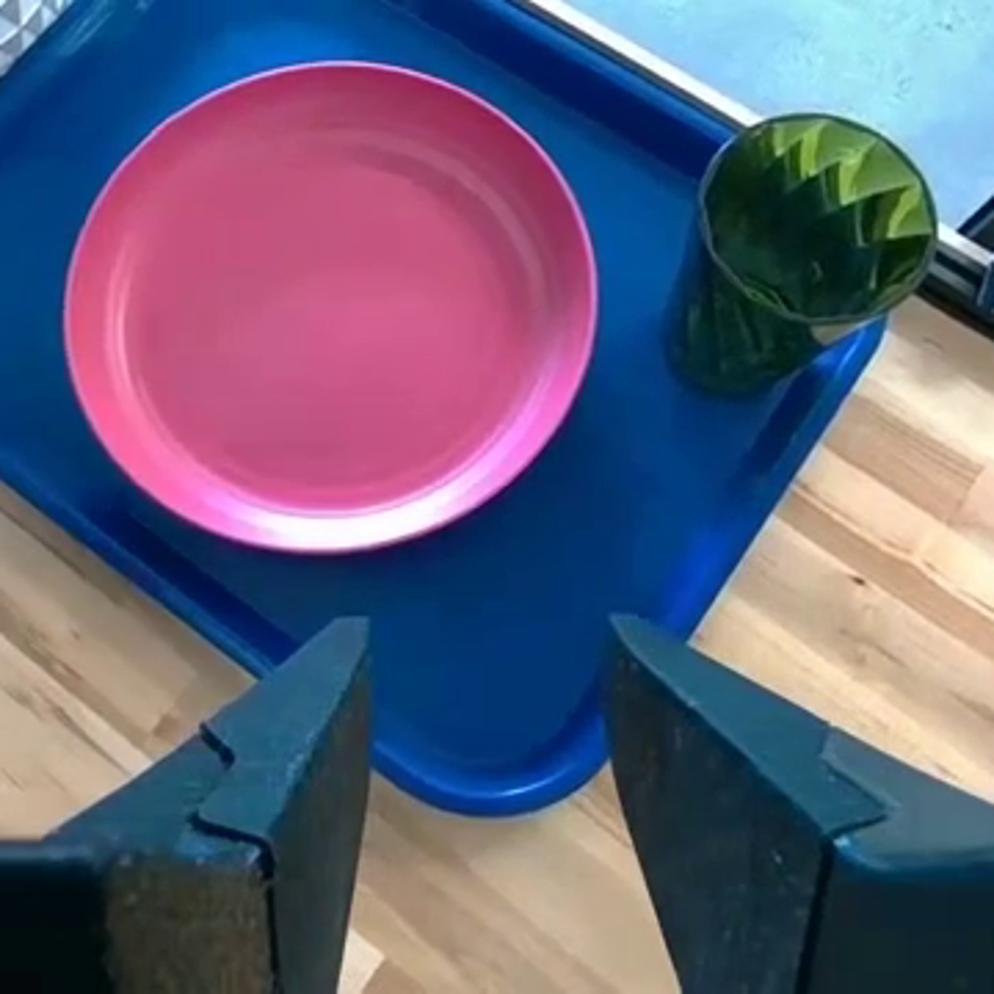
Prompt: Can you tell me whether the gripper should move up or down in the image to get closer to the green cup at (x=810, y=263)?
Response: up

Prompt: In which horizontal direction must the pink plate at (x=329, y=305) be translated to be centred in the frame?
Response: right

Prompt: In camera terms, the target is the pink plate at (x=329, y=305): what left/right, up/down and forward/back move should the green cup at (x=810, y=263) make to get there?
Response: left: 8.8 inches, down: 0.4 inches, forward: 1.8 inches

